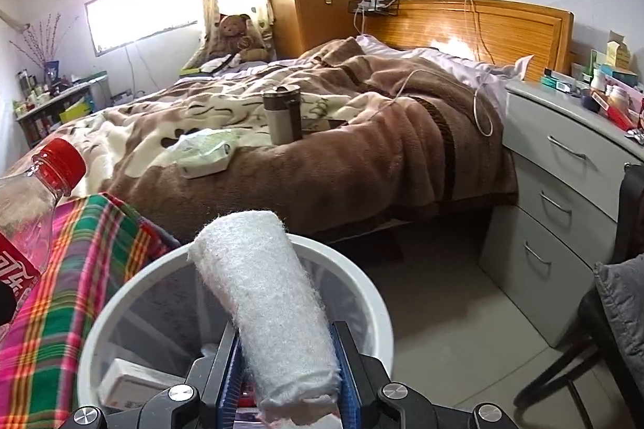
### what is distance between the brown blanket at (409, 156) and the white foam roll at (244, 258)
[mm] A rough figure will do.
596 mm.

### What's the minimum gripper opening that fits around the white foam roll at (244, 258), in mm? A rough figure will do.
31 mm.

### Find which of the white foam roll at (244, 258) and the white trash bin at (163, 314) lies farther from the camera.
The white trash bin.

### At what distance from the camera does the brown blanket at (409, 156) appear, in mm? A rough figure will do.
612 mm.

